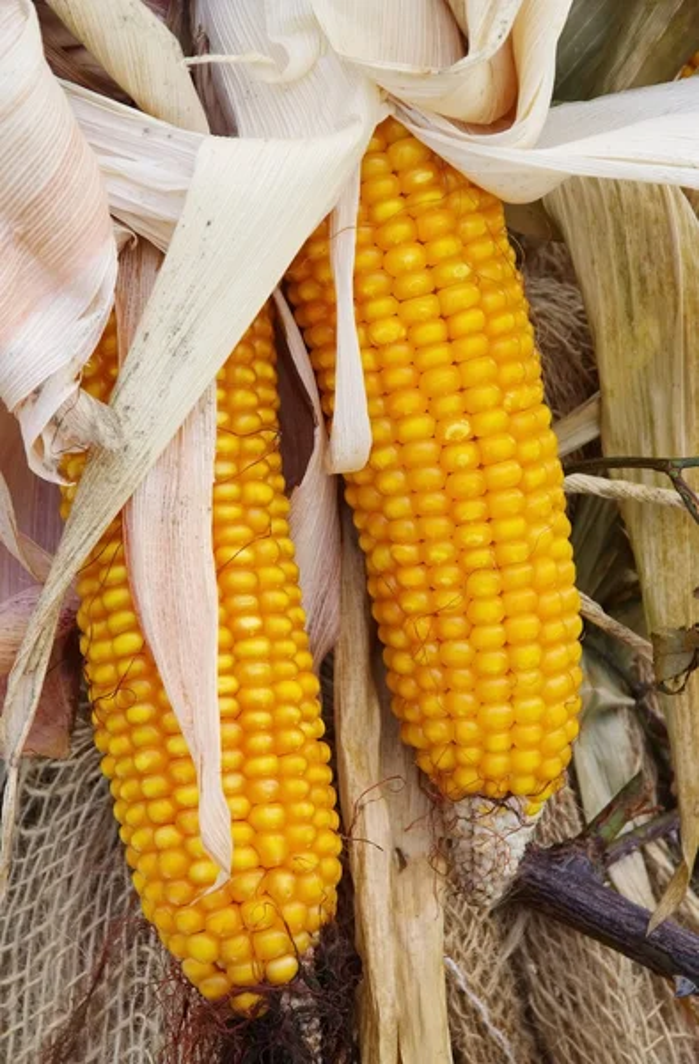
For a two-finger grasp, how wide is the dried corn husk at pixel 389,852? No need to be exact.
2 cm

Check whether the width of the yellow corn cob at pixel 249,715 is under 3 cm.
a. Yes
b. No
b

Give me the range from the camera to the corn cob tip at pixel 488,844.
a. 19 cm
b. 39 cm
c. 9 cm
b

